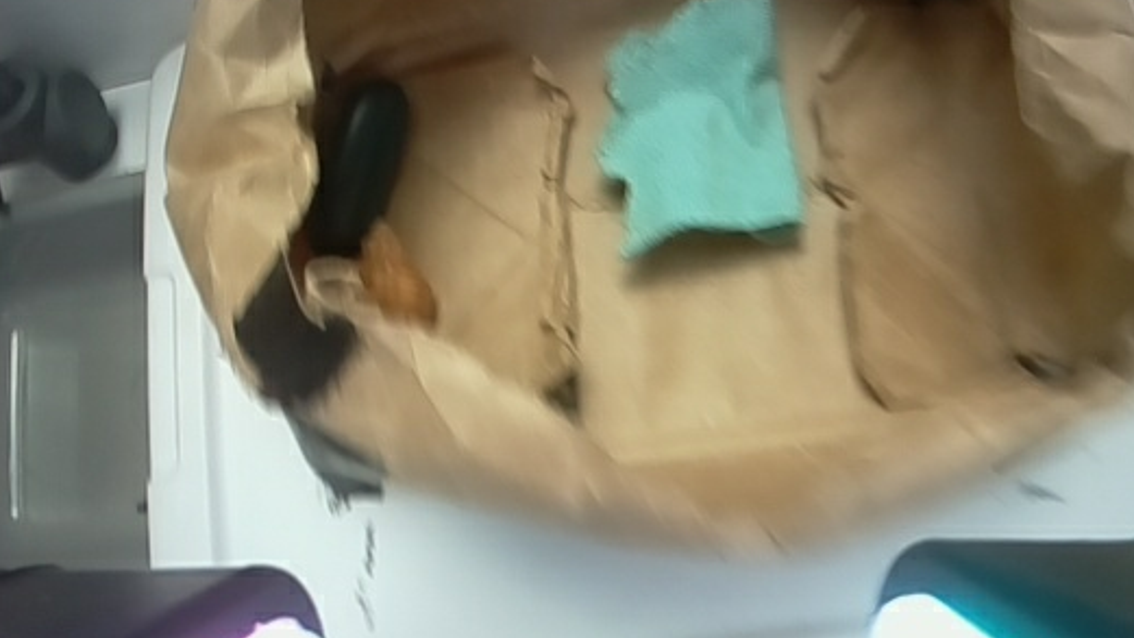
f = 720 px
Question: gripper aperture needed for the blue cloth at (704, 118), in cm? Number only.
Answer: 6.8

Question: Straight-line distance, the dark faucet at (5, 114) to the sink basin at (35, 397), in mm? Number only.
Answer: 118

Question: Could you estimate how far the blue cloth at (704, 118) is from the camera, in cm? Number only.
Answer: 25.8

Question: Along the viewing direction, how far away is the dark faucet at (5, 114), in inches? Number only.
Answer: 10.6

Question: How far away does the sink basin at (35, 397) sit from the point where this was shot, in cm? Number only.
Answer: 29.6

